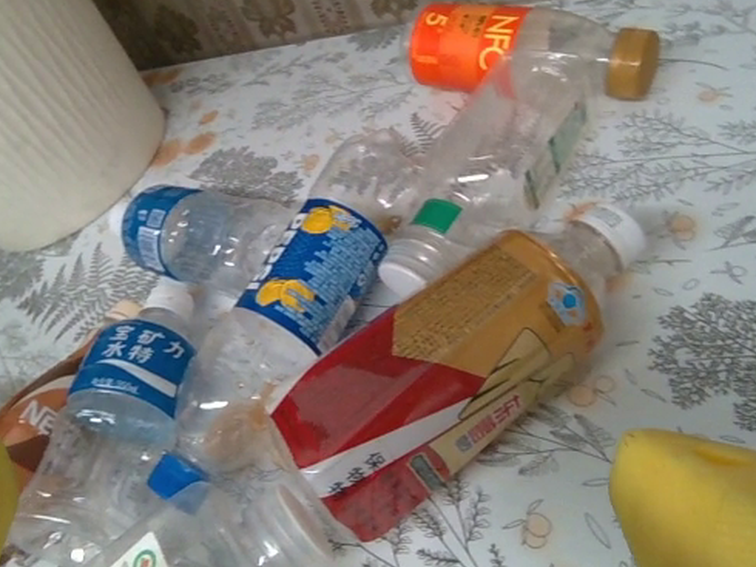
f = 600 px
width of the blue label seen at (317, 275) in scene - 53 millimeters
the blue label seen at (317, 275) len - 75 millimeters
distance from camera to the blue label seen at (317, 275) - 312 millimeters
the blue-labelled bottle seen at (87, 495) distance to camera - 332 millimeters
